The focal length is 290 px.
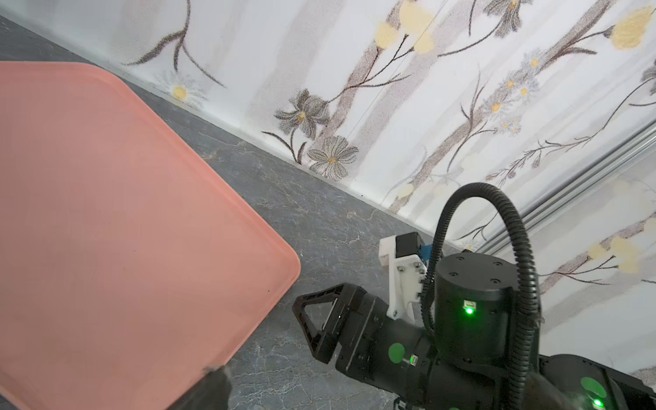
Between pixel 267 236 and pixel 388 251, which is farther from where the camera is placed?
pixel 267 236

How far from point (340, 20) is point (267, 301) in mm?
416

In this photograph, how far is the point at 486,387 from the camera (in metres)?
0.173

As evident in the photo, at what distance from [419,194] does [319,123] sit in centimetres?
31.2

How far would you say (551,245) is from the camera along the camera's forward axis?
0.730 m

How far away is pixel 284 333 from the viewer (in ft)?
1.207

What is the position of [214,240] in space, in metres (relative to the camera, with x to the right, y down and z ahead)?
(-0.138, 0.042, 0.394)

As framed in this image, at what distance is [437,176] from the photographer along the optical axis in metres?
0.701

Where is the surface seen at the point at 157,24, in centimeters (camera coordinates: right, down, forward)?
(-24.2, -24.6, 48.7)

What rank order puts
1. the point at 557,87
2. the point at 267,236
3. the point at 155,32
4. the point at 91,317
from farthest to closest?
the point at 557,87 > the point at 155,32 > the point at 267,236 > the point at 91,317

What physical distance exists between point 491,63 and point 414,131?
0.610 feet

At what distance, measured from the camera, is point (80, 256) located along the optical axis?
31.3 cm

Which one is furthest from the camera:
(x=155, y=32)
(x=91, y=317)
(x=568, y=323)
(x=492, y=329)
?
(x=568, y=323)

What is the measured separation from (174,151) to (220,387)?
416 mm

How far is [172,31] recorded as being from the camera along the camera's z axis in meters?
0.494

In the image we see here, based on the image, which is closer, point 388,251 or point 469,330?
point 469,330

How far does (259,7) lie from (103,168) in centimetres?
29.8

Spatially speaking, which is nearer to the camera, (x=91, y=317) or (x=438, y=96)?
(x=91, y=317)

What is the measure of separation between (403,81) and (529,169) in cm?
43.5

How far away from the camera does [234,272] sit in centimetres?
37.9

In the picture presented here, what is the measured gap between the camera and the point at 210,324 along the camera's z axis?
32.8cm

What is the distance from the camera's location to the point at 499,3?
18.58 inches

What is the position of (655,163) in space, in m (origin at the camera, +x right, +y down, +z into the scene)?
(0.788, -0.096, 0.592)
